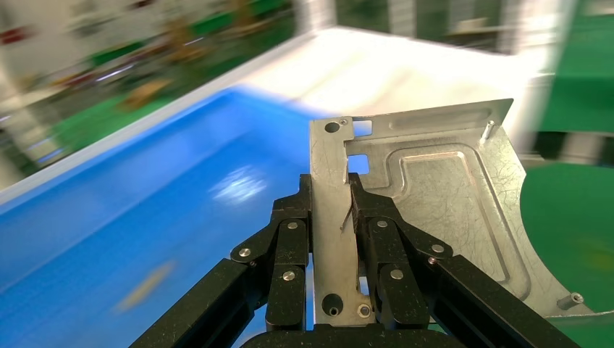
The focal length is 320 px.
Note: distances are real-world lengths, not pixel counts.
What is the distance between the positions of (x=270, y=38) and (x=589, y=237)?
3.54m

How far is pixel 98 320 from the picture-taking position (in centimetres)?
31.2

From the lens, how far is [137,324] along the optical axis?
30.8 cm

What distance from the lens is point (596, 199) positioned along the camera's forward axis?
647 millimetres

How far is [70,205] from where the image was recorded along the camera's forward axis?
14.22 inches

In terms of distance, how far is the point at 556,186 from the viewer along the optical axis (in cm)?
69.3

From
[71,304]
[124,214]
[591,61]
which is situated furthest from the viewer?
[591,61]

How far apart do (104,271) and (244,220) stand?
16.4 centimetres

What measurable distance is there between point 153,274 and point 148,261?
20mm

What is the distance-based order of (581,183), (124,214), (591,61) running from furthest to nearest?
(591,61)
(581,183)
(124,214)

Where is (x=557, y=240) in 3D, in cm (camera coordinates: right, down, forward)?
(47.3, 11.8, 59.0)

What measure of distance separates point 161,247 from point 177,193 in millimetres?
85

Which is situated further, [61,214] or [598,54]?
[598,54]

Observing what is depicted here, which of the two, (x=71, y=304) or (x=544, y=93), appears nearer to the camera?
(x=71, y=304)

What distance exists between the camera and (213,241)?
37.3cm

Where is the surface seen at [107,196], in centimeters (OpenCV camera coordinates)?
(-24.9, 2.3, 39.0)

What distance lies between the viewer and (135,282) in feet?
1.12

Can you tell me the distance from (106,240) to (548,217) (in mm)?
777

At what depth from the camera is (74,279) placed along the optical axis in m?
0.35

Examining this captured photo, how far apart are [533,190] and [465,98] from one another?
33.9 centimetres

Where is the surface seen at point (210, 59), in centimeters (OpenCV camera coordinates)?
(-101.2, -122.6, 326.4)

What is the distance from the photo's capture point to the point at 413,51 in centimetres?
68.5

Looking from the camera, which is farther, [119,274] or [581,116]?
[581,116]
